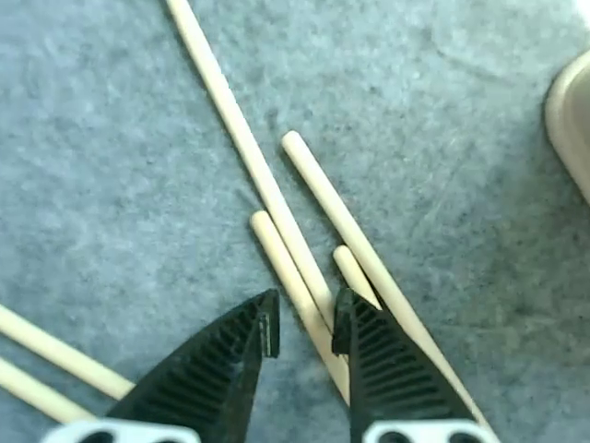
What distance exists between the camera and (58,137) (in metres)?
0.118

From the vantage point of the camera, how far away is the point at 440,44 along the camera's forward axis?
125 mm

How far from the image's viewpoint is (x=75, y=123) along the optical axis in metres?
0.118

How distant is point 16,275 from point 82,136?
44 millimetres

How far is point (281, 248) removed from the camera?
12.2 cm

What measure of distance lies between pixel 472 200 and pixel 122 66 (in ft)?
0.363

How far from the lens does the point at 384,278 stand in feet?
0.411

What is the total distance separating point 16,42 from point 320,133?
8.9 centimetres

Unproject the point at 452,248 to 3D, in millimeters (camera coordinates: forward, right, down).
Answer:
(130, 46, 8)

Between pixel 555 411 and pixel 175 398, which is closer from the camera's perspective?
pixel 175 398

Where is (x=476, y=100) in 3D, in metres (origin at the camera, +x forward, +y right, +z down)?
(0.127, 0.052, -0.037)

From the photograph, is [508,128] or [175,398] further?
[508,128]

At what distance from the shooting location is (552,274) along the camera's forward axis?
133 mm

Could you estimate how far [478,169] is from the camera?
0.129 metres

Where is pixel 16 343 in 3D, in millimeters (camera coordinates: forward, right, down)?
(121, -84, 35)

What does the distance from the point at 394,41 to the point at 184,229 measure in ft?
0.273

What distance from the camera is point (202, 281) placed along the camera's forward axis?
124 millimetres

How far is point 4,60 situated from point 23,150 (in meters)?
0.025

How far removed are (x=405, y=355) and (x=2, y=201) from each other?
117 millimetres

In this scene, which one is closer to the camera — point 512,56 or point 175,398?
point 175,398

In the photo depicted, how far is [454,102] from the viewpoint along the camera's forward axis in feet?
0.417
